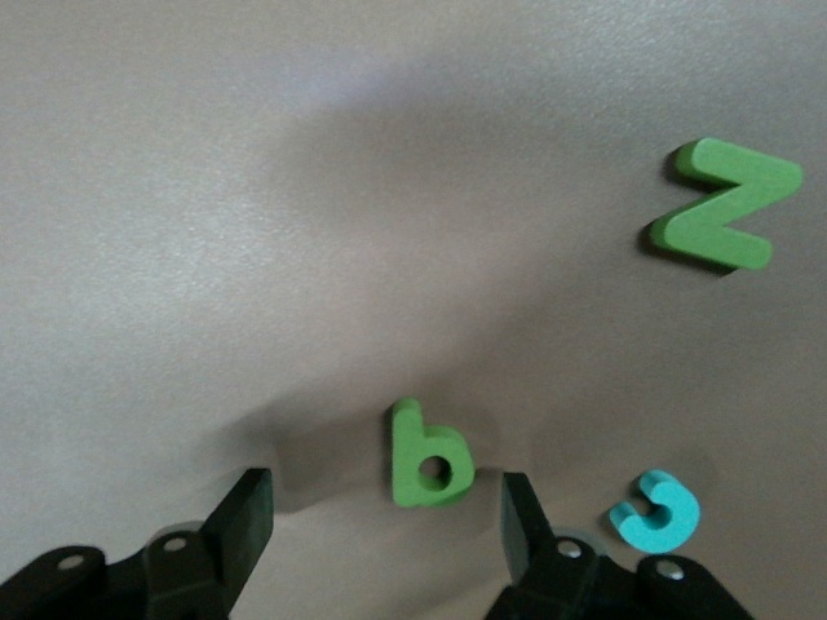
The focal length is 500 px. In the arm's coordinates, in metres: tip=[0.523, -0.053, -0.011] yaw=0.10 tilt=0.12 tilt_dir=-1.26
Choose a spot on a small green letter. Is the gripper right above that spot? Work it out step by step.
Small green letter: pixel (418, 442)
Spot straight below the gripper: (386, 504)
Offset right in the picture ≈ 0.011 m
Offset up in the picture ≈ 0.028 m
Picture right, in the arm's axes = (cos(yaw), sin(yaw)) = (cos(0.10), sin(0.10)) = (0.995, 0.100)
Picture up, in the arm's axes = (-sin(yaw), cos(yaw)) = (-0.100, 0.995)
Move = offset right × picture right + offset up × picture up = 0.011 × (0.995, 0.100) + 0.028 × (-0.100, 0.995) = (0.008, 0.029) m
New position = tip + move = (0.523, -0.053) + (0.008, 0.029) = (0.531, -0.024) m
Distance to move = √(0.008² + 0.029²) = 0.030 m
Lined up (within 0.02 m)? 0.030 ≥ 0.02, so no
